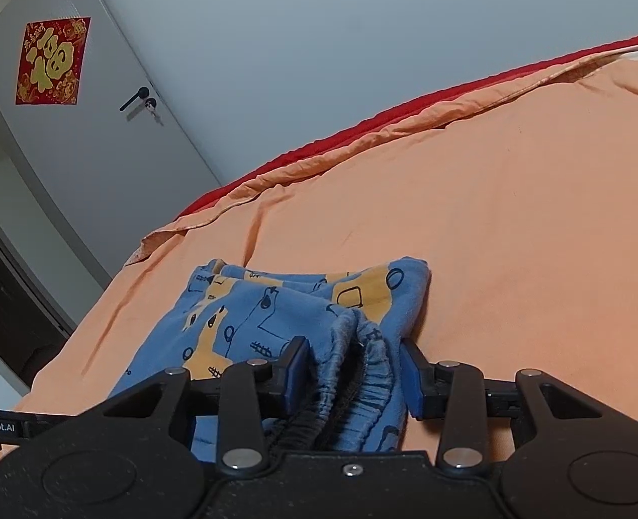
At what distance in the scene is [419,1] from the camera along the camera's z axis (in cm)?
100.3

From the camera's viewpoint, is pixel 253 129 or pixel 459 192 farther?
pixel 253 129

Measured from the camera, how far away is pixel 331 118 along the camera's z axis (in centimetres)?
138.3

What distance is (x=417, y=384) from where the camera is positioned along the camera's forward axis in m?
0.11

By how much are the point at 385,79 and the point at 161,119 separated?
3.344 ft

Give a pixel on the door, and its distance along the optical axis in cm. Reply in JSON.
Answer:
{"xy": [73, 114], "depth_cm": 148.7}

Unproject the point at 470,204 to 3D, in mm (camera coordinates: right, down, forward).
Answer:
(95, -35, 222)

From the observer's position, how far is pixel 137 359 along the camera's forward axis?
0.862 feet

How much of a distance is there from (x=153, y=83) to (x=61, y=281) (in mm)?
1682

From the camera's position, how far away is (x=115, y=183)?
1657 mm

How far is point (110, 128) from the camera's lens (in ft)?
5.04

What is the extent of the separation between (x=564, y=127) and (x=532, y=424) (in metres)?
0.26

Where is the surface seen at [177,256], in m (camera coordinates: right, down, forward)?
(-0.205, -0.004, 0.519)

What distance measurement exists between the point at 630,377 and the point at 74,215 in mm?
2198

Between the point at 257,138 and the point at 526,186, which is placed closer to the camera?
the point at 526,186

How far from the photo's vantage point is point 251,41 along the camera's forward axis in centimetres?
127.3

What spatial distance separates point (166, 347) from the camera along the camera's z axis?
0.794 feet

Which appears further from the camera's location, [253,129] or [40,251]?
[40,251]
